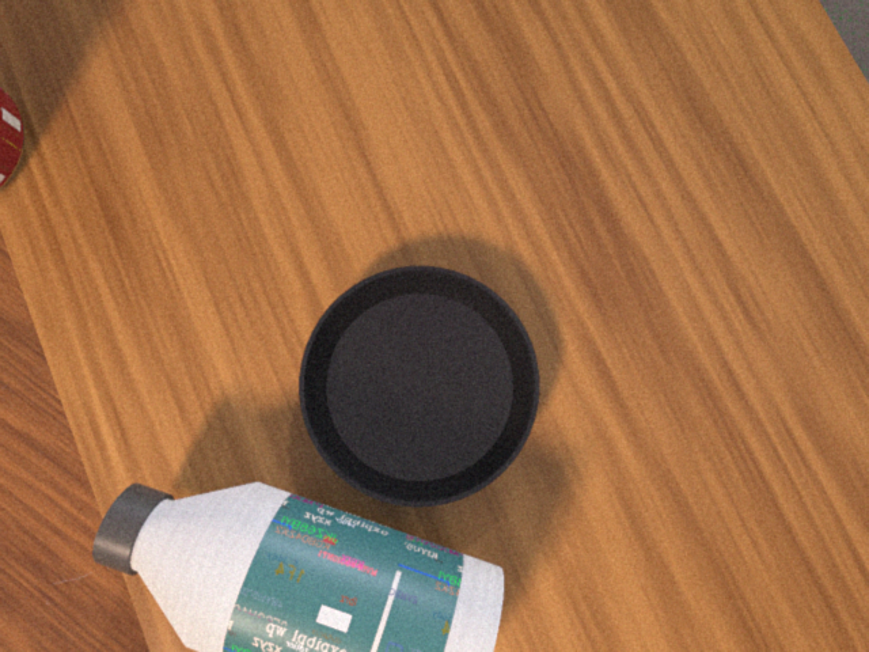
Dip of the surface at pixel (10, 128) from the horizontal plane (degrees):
90
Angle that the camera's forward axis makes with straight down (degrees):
9
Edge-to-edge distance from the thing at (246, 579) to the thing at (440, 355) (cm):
0.9
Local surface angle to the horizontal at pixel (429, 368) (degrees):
0
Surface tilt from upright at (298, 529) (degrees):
39
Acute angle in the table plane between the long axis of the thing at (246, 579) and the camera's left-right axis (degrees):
19
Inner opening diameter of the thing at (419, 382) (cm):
9.3
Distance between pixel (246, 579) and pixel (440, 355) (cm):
11.6
